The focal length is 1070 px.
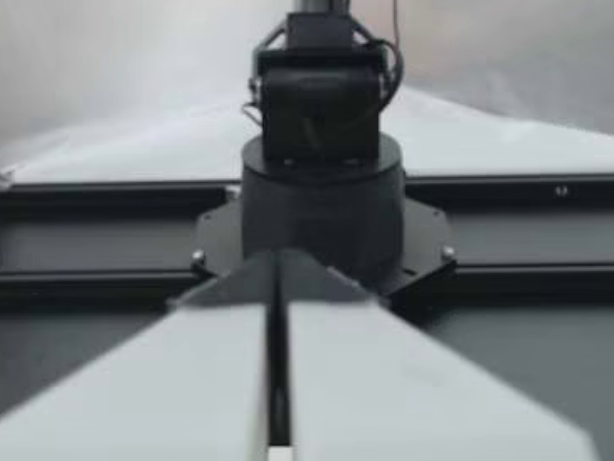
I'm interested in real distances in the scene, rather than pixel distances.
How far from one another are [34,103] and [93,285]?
0.35 m

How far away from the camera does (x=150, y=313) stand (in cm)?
78.5

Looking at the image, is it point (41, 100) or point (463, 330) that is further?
point (41, 100)

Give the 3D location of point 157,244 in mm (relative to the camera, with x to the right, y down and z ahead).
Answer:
(-125, 12, 892)

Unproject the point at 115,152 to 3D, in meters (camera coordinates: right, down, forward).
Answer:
(-0.194, -0.079, 1.087)

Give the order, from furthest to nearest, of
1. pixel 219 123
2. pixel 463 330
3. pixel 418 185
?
pixel 219 123
pixel 418 185
pixel 463 330

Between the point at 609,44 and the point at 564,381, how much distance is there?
0.54 meters

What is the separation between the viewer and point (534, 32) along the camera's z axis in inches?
45.47

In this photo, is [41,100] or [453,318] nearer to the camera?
[453,318]

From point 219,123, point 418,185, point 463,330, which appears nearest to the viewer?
point 463,330

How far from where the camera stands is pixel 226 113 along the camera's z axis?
1183 millimetres

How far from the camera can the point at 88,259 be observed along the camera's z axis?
868 mm

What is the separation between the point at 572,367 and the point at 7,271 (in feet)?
1.36

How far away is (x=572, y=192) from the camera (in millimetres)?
976

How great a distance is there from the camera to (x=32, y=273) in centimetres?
80.2

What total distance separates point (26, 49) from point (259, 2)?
247 mm

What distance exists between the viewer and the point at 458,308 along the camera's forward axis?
2.588ft

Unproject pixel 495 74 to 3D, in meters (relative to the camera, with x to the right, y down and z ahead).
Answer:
(0.205, -0.169, 1.189)

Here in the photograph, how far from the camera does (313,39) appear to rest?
22.86 inches

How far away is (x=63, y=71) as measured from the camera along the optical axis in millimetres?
1080

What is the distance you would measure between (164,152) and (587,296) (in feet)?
1.53

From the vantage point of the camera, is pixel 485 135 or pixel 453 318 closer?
pixel 453 318

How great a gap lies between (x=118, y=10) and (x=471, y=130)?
38.8 cm
